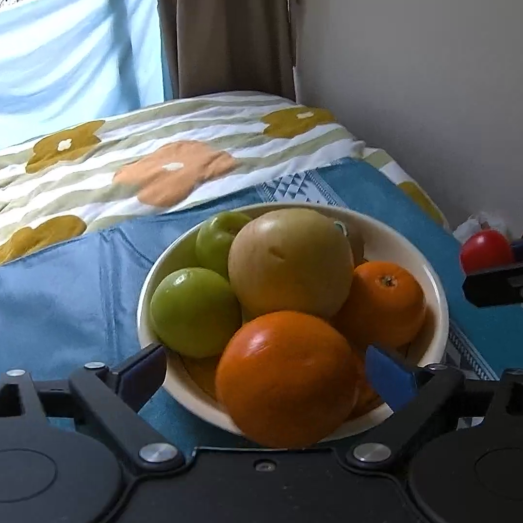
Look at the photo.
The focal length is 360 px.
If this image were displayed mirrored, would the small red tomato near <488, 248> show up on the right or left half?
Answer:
left
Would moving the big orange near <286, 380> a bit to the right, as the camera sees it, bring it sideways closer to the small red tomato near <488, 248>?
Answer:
yes
